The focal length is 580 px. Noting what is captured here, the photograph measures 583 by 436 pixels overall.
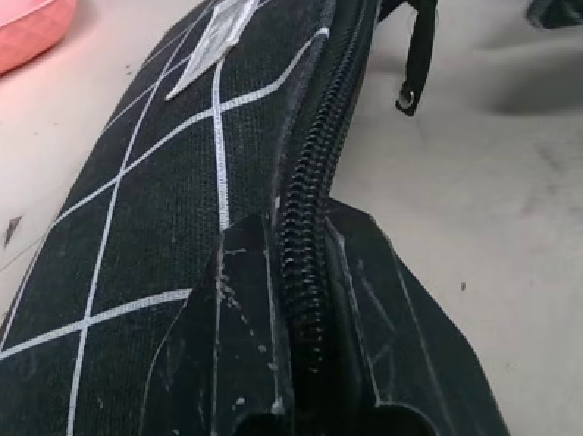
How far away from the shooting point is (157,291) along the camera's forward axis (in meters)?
0.115

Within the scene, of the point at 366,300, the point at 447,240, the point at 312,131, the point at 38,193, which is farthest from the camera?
the point at 38,193

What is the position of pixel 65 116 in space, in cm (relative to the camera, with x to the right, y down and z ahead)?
(-10.9, -4.9, 26.9)

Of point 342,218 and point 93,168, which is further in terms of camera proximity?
point 93,168

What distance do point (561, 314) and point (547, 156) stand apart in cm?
5.5

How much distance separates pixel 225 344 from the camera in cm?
6.2

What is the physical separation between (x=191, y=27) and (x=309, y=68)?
10.9 centimetres

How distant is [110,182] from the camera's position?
6.29 inches

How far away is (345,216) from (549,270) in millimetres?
81

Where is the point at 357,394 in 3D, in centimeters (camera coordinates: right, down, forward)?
(0.7, 1.8, 6.2)

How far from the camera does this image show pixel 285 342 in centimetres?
6.3

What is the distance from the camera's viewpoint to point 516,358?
4.99 inches

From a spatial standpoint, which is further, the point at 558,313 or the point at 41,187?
the point at 41,187

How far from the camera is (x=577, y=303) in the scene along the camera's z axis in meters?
0.133

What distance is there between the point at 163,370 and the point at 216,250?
0.056 feet

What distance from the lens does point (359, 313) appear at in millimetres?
66

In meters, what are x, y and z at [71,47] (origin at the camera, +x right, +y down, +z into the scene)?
(-0.131, -0.102, 0.331)

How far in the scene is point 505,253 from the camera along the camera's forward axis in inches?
5.81

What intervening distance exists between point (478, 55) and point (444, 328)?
0.167 metres

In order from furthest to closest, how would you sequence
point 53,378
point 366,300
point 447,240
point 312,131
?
1. point 447,240
2. point 53,378
3. point 312,131
4. point 366,300

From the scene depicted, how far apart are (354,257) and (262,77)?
7.1 centimetres

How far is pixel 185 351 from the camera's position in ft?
0.210

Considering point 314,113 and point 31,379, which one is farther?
point 31,379
